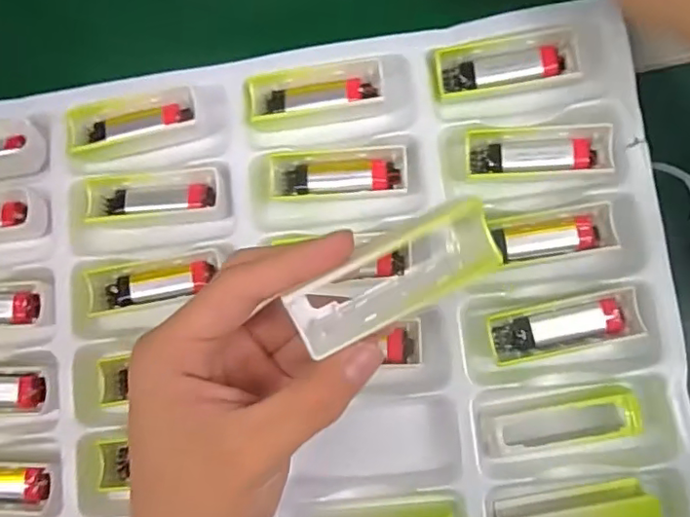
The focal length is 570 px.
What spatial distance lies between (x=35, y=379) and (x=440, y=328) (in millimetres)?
238

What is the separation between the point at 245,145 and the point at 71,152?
4.19 inches

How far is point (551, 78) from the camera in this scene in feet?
1.077

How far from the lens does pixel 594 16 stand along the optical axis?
320 millimetres

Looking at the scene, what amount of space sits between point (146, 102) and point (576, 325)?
0.935ft

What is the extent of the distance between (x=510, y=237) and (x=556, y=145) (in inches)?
2.27

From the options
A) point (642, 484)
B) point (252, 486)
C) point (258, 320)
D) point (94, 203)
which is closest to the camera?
point (252, 486)

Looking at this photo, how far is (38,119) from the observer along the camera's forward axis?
1.224ft

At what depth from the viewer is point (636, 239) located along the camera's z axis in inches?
11.91

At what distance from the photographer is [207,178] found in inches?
13.70

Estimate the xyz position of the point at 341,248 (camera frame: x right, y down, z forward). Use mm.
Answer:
(-1, -3, 204)

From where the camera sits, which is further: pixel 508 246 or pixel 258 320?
pixel 508 246

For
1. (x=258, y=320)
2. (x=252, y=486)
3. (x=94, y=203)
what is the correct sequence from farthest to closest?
(x=94, y=203) → (x=258, y=320) → (x=252, y=486)

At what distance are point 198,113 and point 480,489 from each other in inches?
10.79

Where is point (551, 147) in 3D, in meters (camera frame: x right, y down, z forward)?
(0.116, -0.062, 0.319)

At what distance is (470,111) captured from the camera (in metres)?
0.352

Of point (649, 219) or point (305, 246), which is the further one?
point (649, 219)

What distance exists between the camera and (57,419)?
33.2cm

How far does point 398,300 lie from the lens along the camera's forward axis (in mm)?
214

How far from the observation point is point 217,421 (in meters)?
0.196

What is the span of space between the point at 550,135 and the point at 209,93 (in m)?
0.203

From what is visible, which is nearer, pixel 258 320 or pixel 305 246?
pixel 305 246

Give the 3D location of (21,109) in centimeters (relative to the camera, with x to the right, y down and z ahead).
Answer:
(-20.1, -9.2, 37.3)
